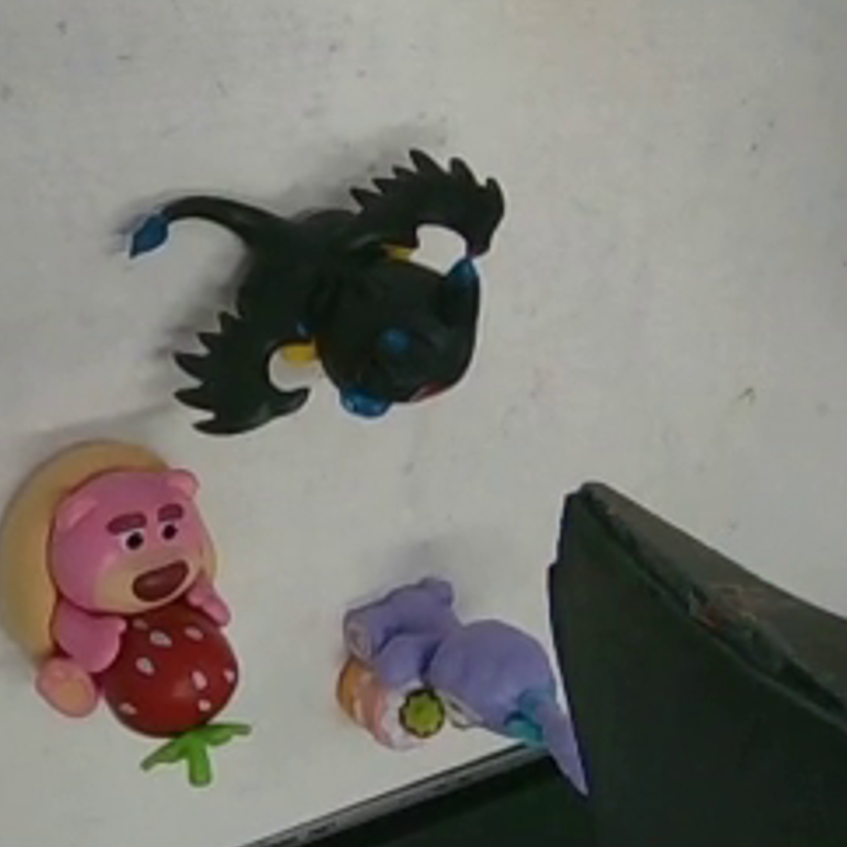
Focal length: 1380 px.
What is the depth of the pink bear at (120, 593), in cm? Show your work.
Physical span ≈ 3.8 cm
Edge pixels: (57, 593), (215, 593)
Span in pixels = 215 − 57 = 158 px
Distance = focal length × physical span / span in pixels = 1380 × 3.8 / 158 = 33.2 cm
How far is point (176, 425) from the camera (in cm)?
34.8
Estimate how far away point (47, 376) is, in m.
0.325
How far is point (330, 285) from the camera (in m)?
0.324
